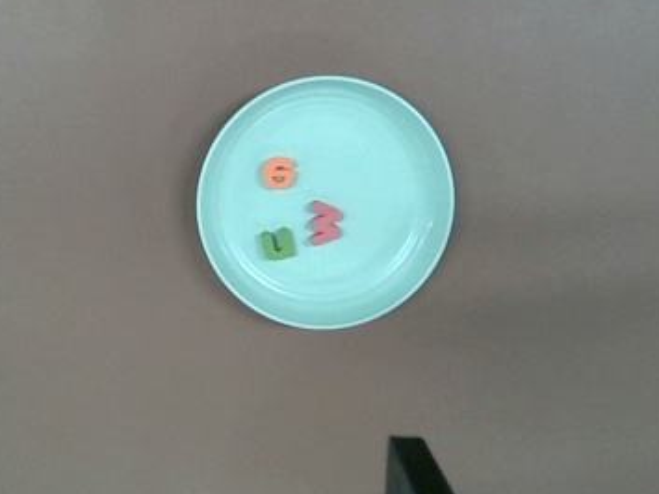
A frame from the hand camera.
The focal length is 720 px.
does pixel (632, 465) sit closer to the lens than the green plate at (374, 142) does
Nope.

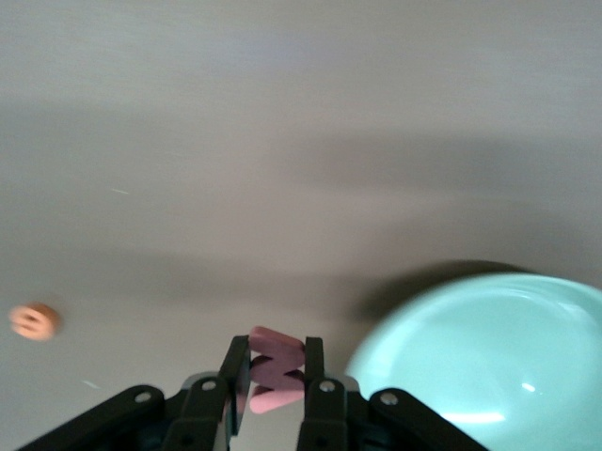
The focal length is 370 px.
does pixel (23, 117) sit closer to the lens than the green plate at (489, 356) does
Yep.

